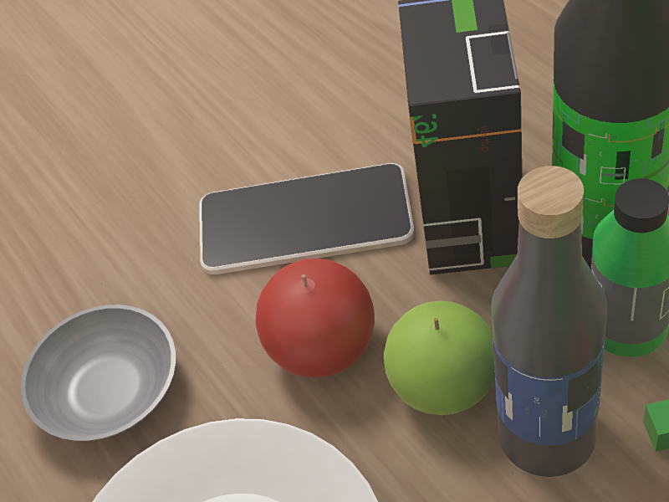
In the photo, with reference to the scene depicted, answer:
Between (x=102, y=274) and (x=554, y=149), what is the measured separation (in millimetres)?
343

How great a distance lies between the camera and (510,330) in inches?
22.59

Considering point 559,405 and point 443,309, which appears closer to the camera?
point 559,405

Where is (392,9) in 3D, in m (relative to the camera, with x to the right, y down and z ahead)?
(0.050, -0.208, 0.961)

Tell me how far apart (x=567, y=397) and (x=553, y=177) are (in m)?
0.144

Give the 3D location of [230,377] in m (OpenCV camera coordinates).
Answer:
(-0.070, 0.086, 0.753)

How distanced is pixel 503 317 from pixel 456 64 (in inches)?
6.81

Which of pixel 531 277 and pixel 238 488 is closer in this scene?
pixel 531 277

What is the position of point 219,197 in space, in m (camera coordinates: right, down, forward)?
(-0.087, -0.040, 0.844)

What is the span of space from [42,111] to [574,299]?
555 millimetres

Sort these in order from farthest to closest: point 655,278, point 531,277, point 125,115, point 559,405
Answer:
point 125,115 → point 655,278 → point 559,405 → point 531,277

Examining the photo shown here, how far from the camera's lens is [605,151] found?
663 mm

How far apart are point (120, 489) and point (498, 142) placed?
31.5cm

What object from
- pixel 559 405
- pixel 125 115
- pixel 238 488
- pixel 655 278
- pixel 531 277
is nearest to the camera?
pixel 531 277

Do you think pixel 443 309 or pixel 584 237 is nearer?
pixel 443 309

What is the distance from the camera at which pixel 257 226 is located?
821mm

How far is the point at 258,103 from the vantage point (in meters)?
0.913

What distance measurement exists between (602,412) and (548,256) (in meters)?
0.205

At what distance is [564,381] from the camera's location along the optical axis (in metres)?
0.591

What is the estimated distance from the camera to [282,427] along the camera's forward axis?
697mm

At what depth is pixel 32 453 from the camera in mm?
738

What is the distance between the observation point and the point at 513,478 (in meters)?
0.679

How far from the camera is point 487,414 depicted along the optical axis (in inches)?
27.88
